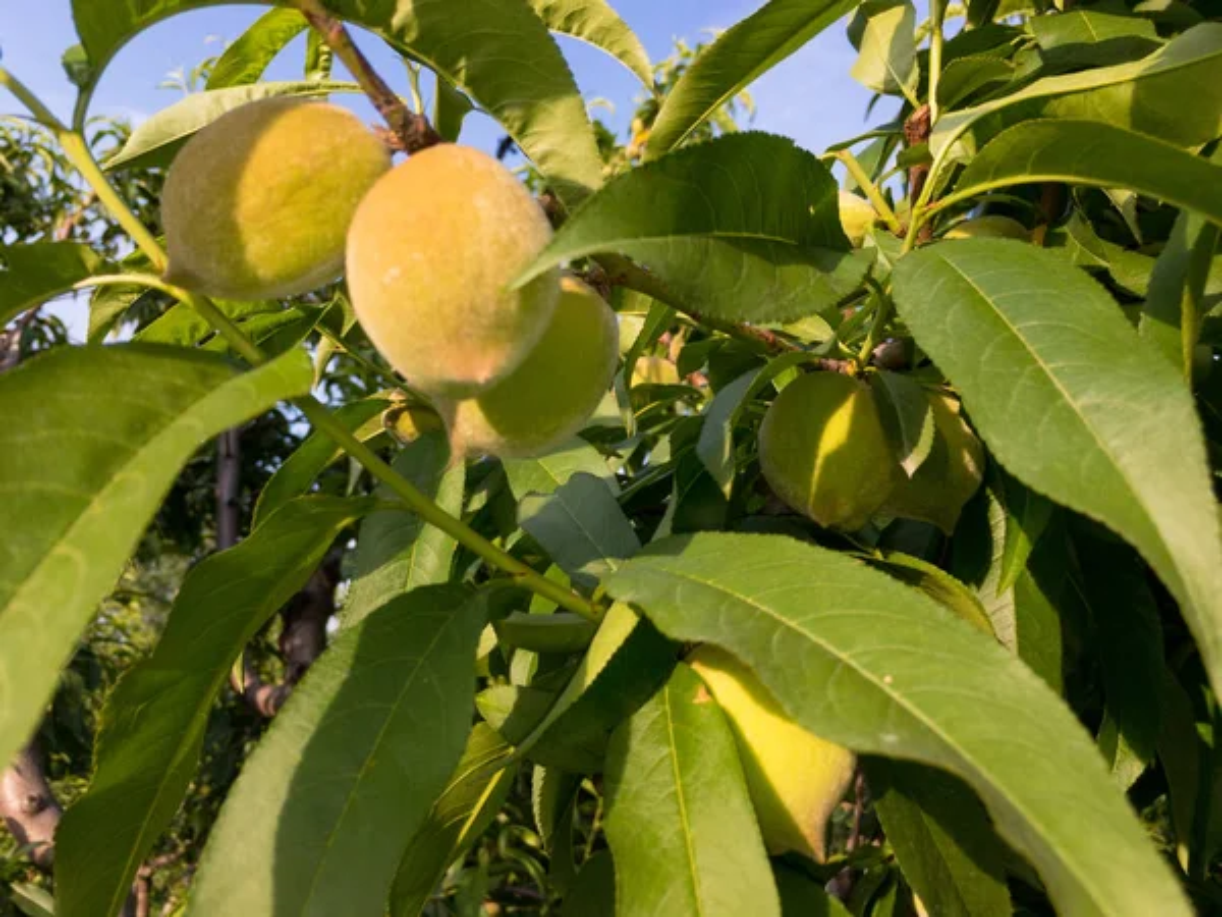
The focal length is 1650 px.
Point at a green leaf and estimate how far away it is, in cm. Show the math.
Position in the image: (726, 231)
Opposite edges: (571, 219), (868, 255)
Apparent span = sqrt((868 - 571)**2 + (255 - 219)**2) = 299 px
True span ~ 6.6 cm
Distance = focal length * true span / apparent span = 1650 * 6.6 / 299 = 36.4 cm
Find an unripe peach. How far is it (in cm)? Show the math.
Position in the image: (451, 270)
Opposite edges: (438, 145), (463, 396)
Apparent span = sqrt((463 - 438)**2 + (396 - 145)**2) = 252 px
True span ~ 4.9 cm
Distance = focal length * true span / apparent span = 1650 * 4.9 / 252 = 32.1 cm
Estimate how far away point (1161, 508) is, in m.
0.31
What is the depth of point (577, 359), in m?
0.36
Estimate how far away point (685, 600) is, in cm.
34.7
